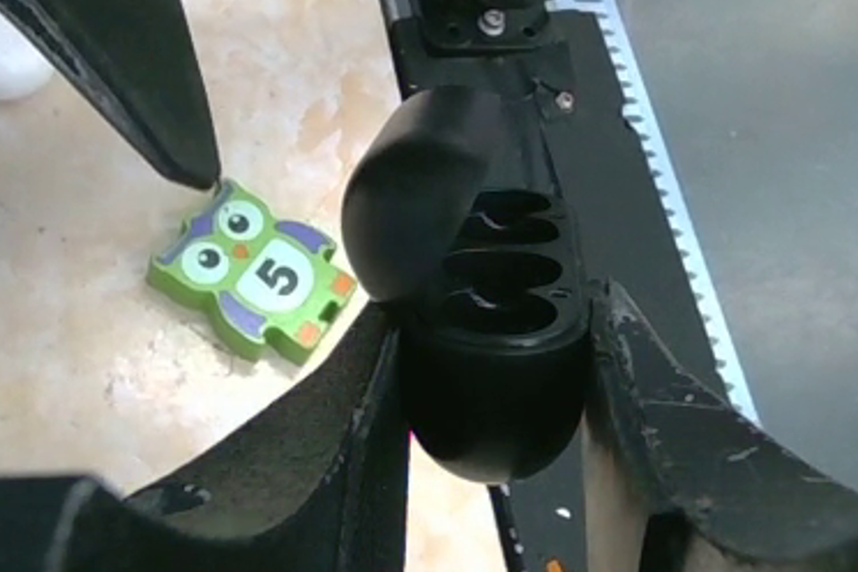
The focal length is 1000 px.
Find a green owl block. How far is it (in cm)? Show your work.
Position in the image: (245, 266)
Edge pixels: (214, 329), (299, 223)
Size in the image = √((299 − 214)² + (329 − 223)²) = 136 px
Physical size ≈ 5.3 cm
Depth = focal length × physical size ÷ size in the image = 1000 × 5.3 ÷ 136 = 39.0 cm
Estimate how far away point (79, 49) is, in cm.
16.3
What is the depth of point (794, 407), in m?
0.459
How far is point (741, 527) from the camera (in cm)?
6.4
